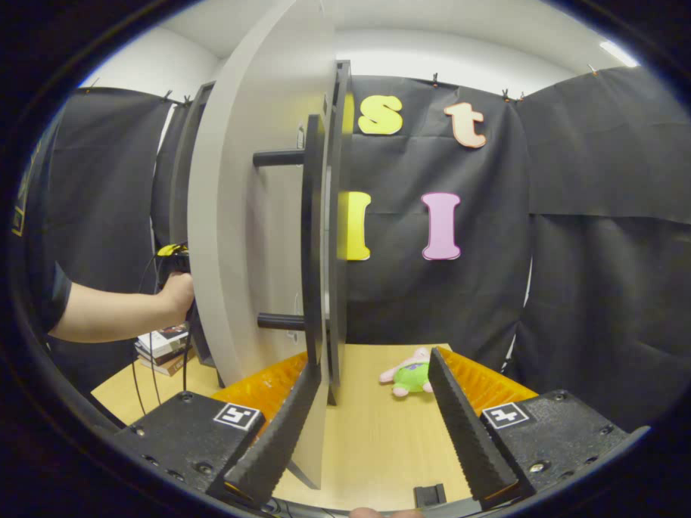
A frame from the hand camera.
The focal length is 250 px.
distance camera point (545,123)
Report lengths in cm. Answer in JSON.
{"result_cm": 53.5}
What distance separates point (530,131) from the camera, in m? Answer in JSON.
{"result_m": 0.629}
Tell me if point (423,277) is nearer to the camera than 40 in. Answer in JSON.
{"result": true}
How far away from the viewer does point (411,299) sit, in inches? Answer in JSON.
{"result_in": 32.7}
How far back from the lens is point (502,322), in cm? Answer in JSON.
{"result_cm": 78.6}
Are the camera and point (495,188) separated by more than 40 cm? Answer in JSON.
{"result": true}
